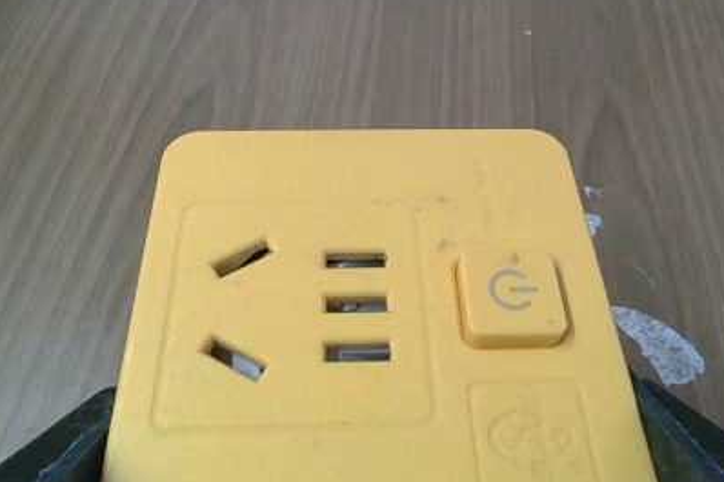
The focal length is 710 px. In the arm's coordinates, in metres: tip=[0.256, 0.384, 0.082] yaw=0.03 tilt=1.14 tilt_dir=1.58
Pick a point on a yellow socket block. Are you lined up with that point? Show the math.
Yellow socket block: pixel (377, 408)
Spot straight below the gripper: (377, 427)
Gap right in the picture ≈ -0.001 m
Gap up in the picture ≈ -0.005 m, after correcting for the viewing angle (in raw pixels, the point is above the landing spot)
Picture right, in the arm's axes = (cos(yaw), sin(yaw)) = (cos(0.03), sin(0.03)) = (1.000, 0.030)
Picture up, in the arm's axes = (-sin(yaw), cos(yaw)) = (-0.030, 1.000)
Move = gap right · picture right + gap up · picture up = -0.001 · (1.000, 0.030) + (-0.005) · (-0.030, 1.000) = (-0.001, -0.005) m
New position = tip + move = (0.256, 0.384) + (-0.001, -0.005) = (0.255, 0.379) m
Distance to move = √((-0.001)² + (-0.005)²) = 0.005 m
Lined up (within 0.02 m)? 0.005 < 0.02, so yes
